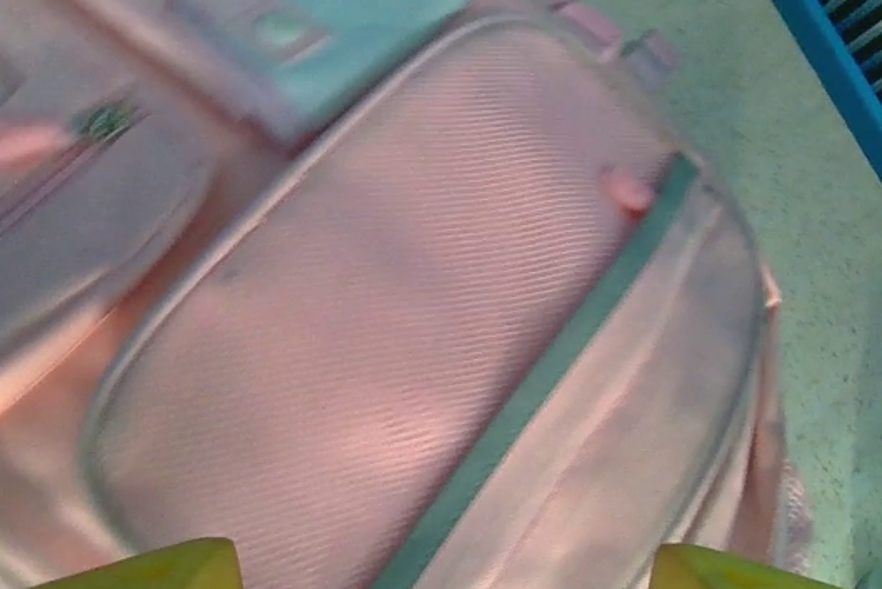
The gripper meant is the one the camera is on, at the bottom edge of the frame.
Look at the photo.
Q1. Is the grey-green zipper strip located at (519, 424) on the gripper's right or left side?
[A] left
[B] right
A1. B

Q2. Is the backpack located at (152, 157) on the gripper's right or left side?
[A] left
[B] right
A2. A

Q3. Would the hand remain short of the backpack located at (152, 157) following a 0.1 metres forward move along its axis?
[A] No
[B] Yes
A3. B

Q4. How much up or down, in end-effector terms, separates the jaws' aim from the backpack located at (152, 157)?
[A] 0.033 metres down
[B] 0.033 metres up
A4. B

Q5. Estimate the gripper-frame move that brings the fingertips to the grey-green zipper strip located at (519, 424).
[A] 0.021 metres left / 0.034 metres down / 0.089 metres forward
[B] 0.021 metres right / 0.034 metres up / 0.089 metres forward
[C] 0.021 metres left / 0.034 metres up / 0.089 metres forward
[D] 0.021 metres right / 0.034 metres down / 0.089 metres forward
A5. D

